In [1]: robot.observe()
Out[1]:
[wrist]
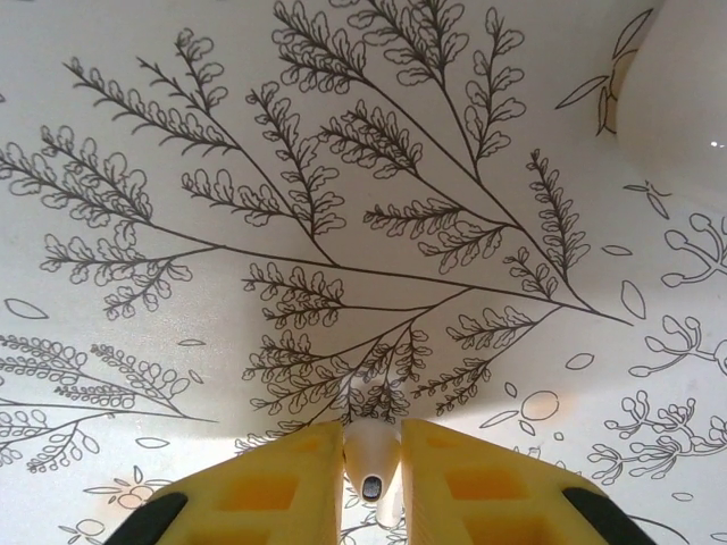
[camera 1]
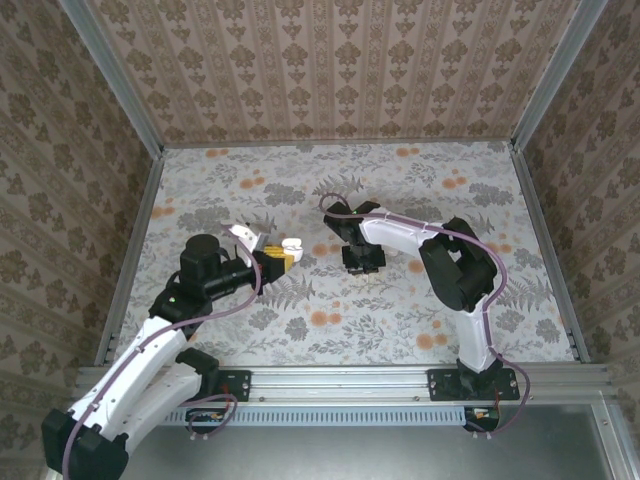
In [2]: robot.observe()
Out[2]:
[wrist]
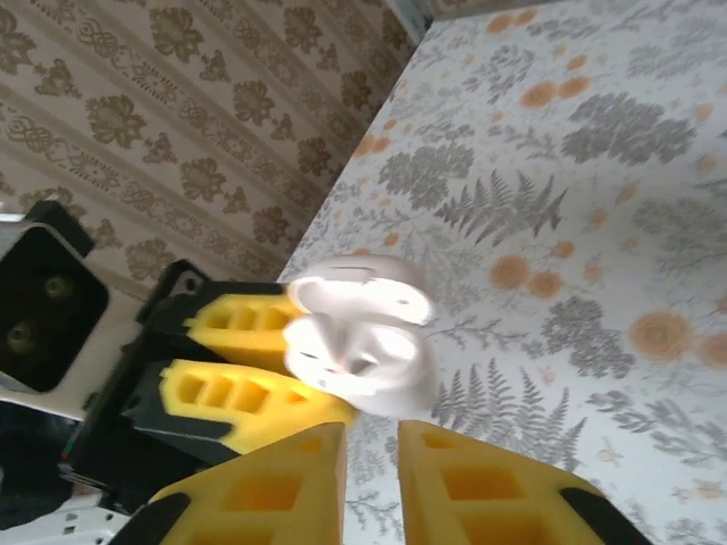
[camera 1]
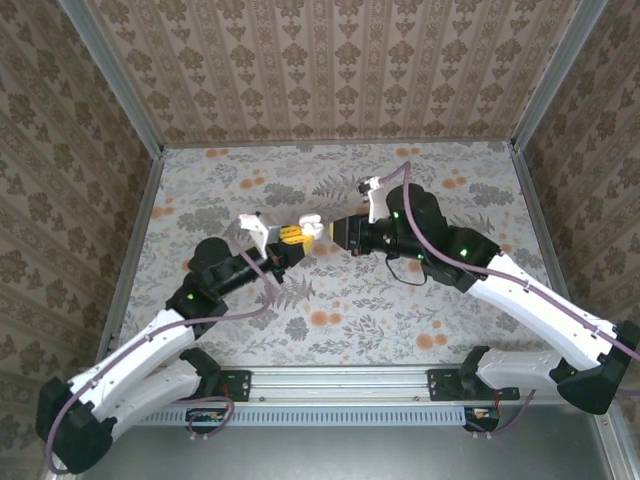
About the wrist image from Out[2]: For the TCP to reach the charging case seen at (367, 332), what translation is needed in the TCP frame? left: 1 millimetre, up: 1 millimetre, forward: 41 millimetres
